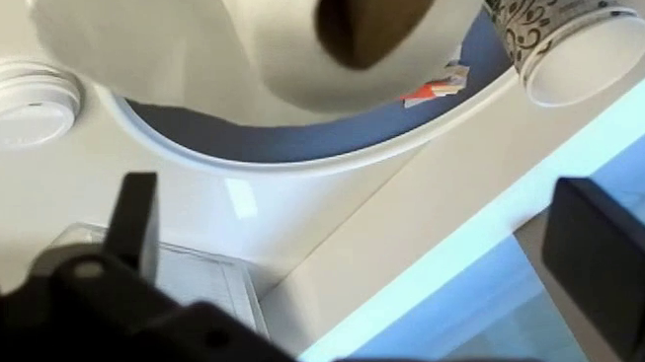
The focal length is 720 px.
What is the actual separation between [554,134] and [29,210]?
51.2 cm

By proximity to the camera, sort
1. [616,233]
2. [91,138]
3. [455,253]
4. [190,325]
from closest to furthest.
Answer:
[190,325] → [616,233] → [91,138] → [455,253]

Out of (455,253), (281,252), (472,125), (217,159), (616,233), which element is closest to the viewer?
(616,233)

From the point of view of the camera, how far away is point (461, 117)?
0.75m

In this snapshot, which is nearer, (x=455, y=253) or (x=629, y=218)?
(x=629, y=218)

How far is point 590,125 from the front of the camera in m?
0.71

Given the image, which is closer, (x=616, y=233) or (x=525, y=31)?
(x=616, y=233)

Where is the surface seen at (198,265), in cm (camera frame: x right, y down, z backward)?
(-14.7, 10.0, -85.1)

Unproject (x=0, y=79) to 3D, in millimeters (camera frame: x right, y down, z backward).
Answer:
(-241, -76, -512)

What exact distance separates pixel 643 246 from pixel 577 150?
2.092 feet

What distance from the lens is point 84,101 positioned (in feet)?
1.87

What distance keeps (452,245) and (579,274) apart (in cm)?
68.6

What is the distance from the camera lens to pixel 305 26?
19.1cm

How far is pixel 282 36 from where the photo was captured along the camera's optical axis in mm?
194

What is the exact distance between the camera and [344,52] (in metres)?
0.21

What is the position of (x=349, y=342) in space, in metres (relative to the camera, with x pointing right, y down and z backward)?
(0.031, 0.210, -0.983)

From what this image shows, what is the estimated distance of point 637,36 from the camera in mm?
526

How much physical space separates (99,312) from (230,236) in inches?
29.59

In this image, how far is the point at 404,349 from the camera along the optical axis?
1.10 meters

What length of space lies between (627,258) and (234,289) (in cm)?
77.0

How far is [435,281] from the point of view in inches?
35.74

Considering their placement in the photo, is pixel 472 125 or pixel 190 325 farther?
pixel 472 125

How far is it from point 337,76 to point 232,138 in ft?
1.49
